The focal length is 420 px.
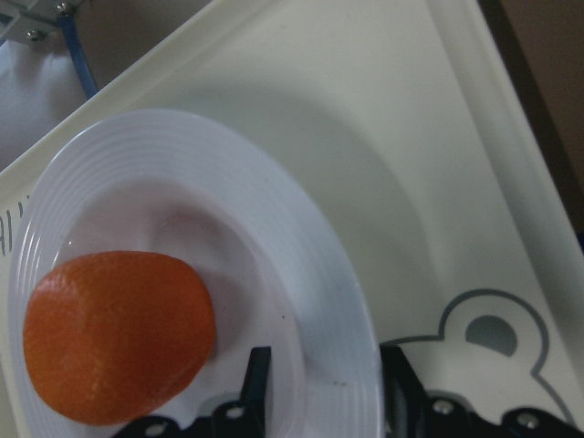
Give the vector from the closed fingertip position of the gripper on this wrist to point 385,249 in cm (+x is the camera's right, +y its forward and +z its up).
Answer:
(2.5, 1.1, 4.5)

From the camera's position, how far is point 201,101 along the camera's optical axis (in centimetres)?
21.5

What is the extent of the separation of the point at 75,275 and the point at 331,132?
0.377 feet

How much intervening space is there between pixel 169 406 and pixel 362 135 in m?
0.17

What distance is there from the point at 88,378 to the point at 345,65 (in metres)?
0.15

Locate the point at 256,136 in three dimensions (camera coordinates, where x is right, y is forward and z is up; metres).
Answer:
(-0.017, 0.200, 0.039)

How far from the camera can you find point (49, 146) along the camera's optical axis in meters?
0.27

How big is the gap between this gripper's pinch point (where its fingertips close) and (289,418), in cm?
2.8

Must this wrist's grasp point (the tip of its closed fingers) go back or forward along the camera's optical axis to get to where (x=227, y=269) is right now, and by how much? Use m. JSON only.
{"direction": "forward", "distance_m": 0.034}

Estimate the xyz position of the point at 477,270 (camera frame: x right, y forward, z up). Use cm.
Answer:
(6.7, 15.5, -1.9)

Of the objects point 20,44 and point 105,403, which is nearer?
point 105,403

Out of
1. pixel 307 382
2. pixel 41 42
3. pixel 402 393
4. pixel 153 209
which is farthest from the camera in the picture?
pixel 41 42

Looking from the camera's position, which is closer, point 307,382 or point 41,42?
point 307,382

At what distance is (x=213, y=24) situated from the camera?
205 mm

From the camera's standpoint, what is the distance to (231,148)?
0.15m

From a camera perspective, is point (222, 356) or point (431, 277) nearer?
point (431, 277)

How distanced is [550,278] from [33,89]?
32.1 centimetres

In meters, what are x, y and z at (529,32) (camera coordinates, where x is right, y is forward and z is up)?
(0.081, 0.145, 0.064)

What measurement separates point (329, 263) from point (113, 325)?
3.11 inches

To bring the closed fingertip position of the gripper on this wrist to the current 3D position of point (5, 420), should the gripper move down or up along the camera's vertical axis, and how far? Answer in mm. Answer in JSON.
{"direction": "down", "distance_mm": 89}

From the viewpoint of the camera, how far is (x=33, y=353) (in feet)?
0.51

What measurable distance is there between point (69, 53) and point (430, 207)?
0.24 meters

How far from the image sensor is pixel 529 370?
0.15m

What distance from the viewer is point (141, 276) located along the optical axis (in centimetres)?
16.5

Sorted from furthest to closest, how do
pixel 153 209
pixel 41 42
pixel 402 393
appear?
pixel 41 42
pixel 153 209
pixel 402 393

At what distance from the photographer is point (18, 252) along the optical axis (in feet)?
0.69

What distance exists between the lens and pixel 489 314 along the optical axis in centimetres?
15.4
